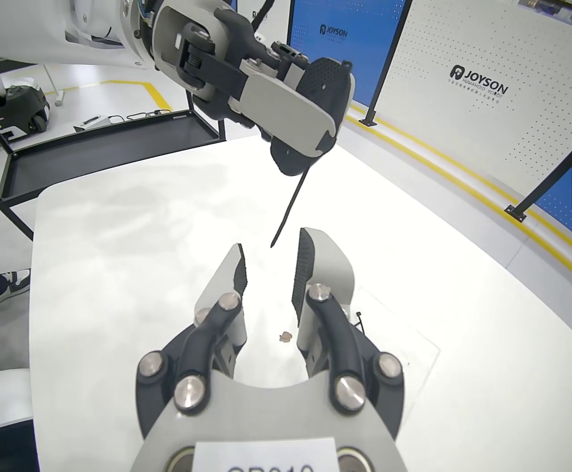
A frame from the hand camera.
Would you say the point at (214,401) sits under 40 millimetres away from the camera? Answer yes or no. No.
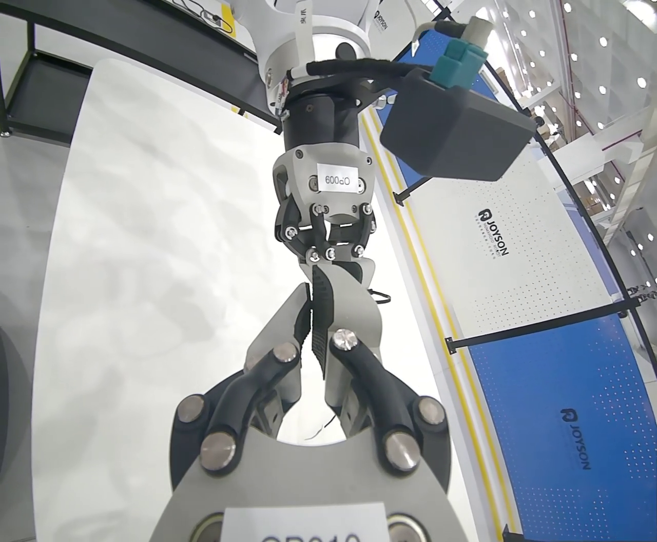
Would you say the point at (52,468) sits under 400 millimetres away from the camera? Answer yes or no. Yes.
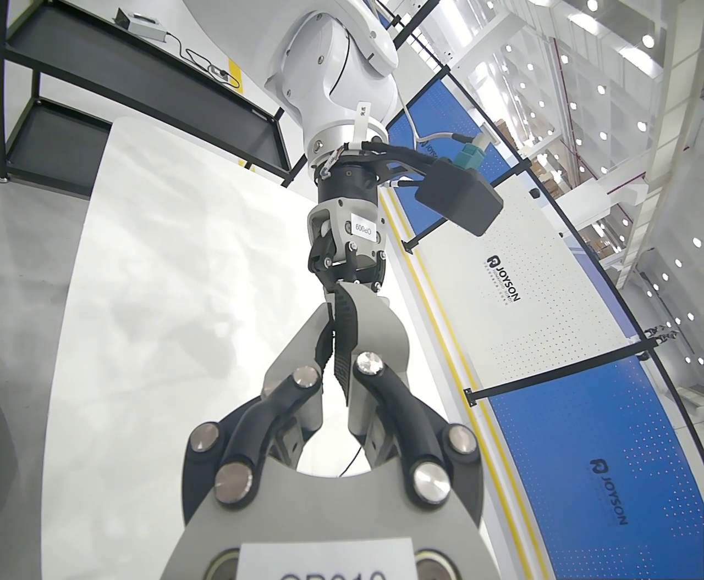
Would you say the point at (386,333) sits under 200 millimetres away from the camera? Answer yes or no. Yes.
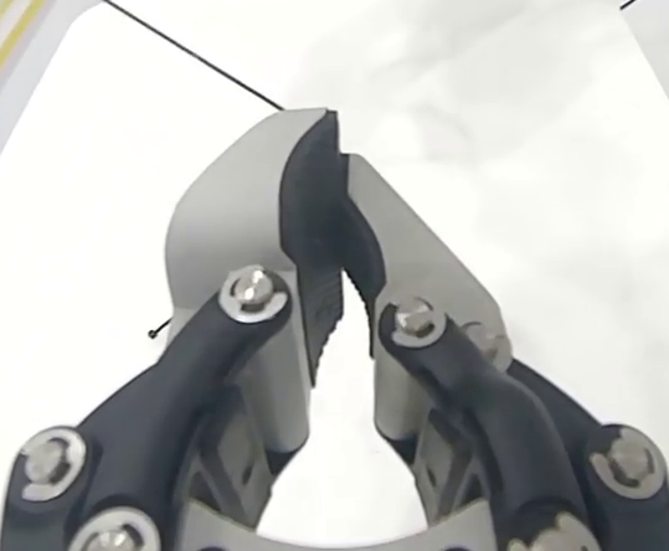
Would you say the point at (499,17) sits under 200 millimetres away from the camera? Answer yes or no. No.
